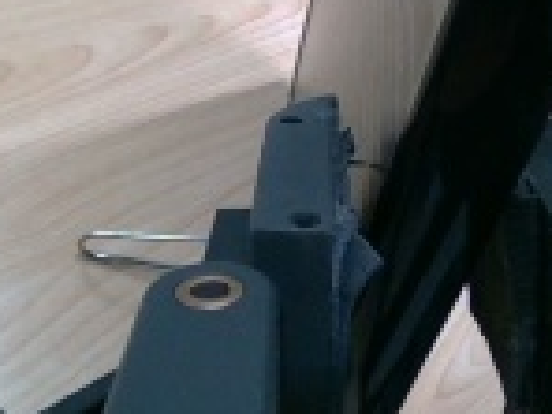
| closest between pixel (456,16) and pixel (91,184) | Pixel (456,16). |
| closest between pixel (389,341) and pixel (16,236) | Pixel (389,341). |
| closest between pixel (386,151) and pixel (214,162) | Pixel (386,151). |
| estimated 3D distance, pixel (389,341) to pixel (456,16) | 3.8 cm. |
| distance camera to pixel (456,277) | 8.6 cm. |
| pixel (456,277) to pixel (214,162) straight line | 29.2 cm. |
